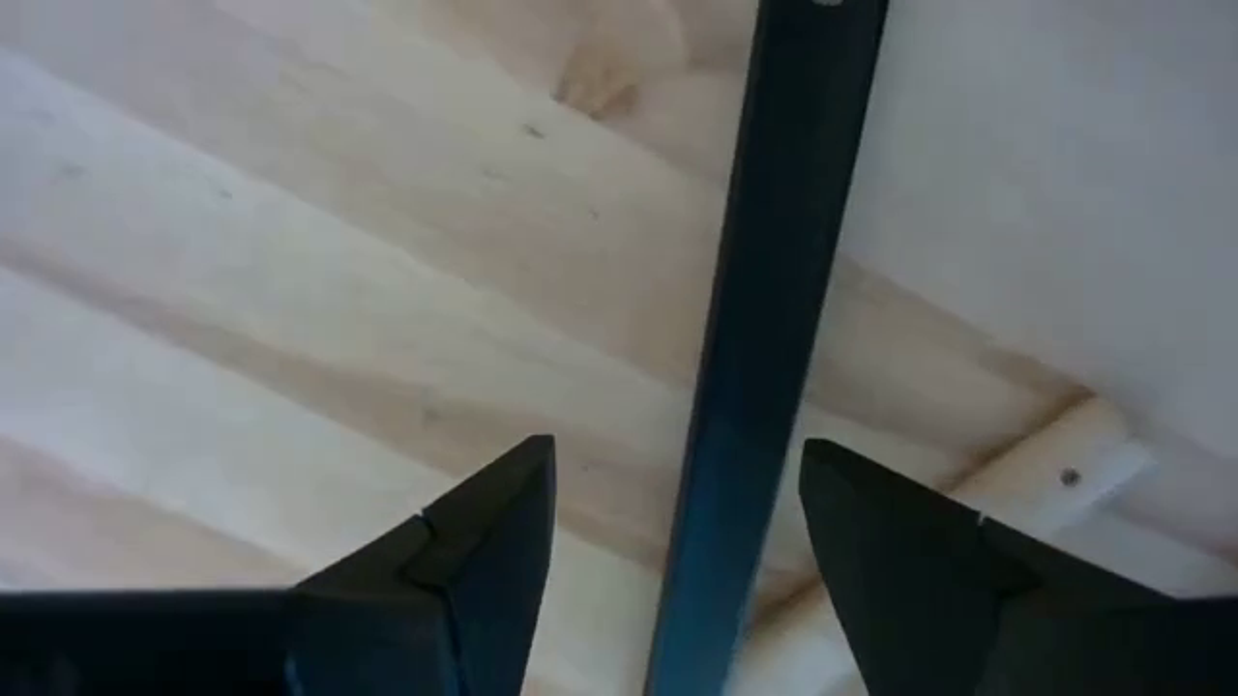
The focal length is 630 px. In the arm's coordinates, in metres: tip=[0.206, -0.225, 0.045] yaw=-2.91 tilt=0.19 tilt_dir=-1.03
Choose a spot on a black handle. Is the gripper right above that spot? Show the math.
Black handle: at (763, 368)
Spot straight below the gripper: (678, 407)
Gap right in the picture ~ 0.018 m
Gap up in the picture ~ 0.011 m
Picture right, in the arm's axes = (cos(yaw), sin(yaw)) = (cos(-2.91), sin(-2.91)) = (-0.973, -0.230)
Picture up, in the arm's axes = (-sin(yaw), cos(yaw)) = (0.230, -0.973)
Move = gap right * picture right + gap up * picture up = 0.018 * (-0.973, -0.230) + 0.011 * (0.230, -0.973) = (-0.015, -0.015) m
Target = tip + move = (0.206, -0.225) + (-0.015, -0.015) = (0.191, -0.240) m
Distance to move = sqrt((-0.015)**2 + (-0.015)**2) = 0.021 m
Lined up (within 0.02 m)? 0.021 >= 0.02, so no
